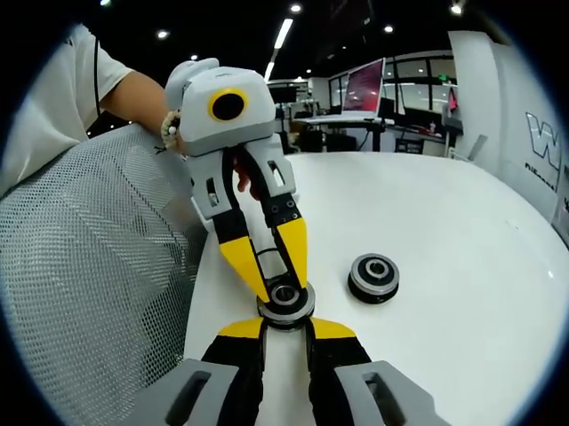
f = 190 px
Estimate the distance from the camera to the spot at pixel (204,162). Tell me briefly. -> Maybe 131 mm.
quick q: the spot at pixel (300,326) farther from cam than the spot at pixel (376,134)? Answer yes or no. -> no
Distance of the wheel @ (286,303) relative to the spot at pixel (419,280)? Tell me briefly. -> Roughly 122 mm in a straight line.
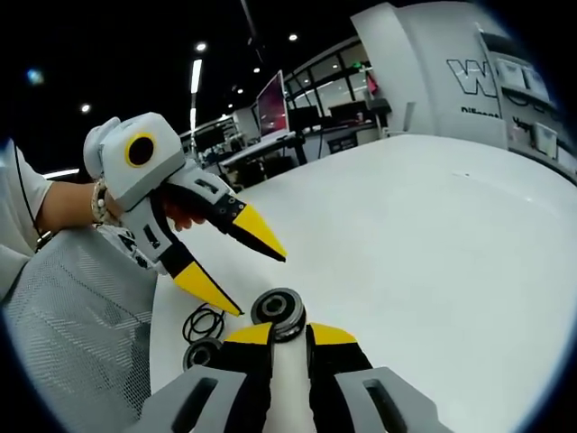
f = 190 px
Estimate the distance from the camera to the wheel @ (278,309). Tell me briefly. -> Maybe 130 mm.
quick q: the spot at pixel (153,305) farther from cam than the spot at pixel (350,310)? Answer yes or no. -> yes
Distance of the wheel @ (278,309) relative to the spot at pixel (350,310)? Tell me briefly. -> Roughly 55 mm in a straight line.
